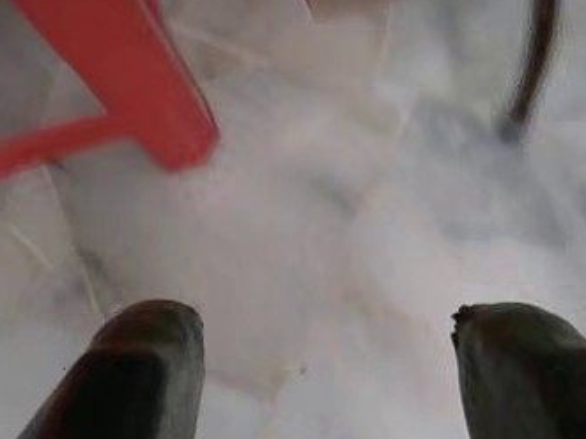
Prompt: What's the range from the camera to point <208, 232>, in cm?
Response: It's 68.6 cm away.

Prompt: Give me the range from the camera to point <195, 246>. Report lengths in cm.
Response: That's 68.3 cm.

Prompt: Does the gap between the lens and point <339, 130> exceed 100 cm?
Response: No.

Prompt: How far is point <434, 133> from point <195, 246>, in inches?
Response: Around 10.1 in.

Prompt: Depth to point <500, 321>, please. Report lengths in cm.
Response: 8.9 cm.

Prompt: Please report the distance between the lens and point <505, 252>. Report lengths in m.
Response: It's 0.674 m away.

